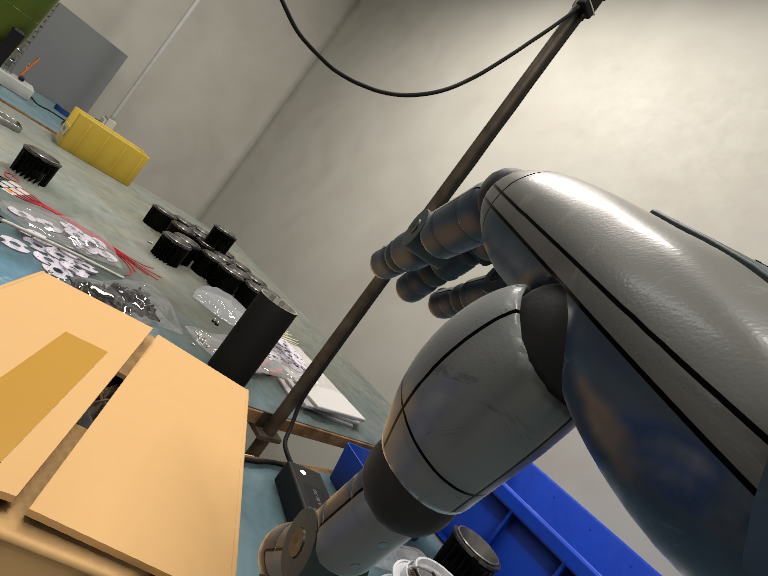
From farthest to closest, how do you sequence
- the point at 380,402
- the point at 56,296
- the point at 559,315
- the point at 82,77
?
1. the point at 82,77
2. the point at 380,402
3. the point at 56,296
4. the point at 559,315

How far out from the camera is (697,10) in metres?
1.74

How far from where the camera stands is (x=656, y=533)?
0.200 feet

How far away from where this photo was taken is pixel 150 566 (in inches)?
7.86

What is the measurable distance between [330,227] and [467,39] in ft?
3.96

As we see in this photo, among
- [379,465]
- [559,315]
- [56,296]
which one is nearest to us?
[559,315]

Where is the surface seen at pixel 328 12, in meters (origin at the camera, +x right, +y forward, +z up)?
(-0.390, 3.368, 1.937)

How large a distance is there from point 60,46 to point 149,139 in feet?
2.49

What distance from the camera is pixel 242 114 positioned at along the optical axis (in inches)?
131.17

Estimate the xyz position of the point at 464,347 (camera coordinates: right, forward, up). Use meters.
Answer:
(0.014, 0.085, -0.011)

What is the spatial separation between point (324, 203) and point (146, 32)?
151.2 cm

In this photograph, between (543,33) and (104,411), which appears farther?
(543,33)

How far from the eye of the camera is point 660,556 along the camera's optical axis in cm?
115.6

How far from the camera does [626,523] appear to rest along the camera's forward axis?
122.3cm

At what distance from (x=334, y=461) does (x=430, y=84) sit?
6.261ft

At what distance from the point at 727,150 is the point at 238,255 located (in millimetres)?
1725

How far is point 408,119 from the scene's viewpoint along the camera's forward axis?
8.183ft

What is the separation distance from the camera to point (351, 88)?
297.6 cm

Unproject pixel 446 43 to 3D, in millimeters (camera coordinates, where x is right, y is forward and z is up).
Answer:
(337, 2582, 1318)

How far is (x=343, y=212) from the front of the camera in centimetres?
248.5

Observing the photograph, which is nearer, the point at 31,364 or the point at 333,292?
the point at 31,364

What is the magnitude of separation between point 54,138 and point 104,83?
46.53 inches

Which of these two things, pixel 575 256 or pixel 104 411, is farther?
pixel 104 411
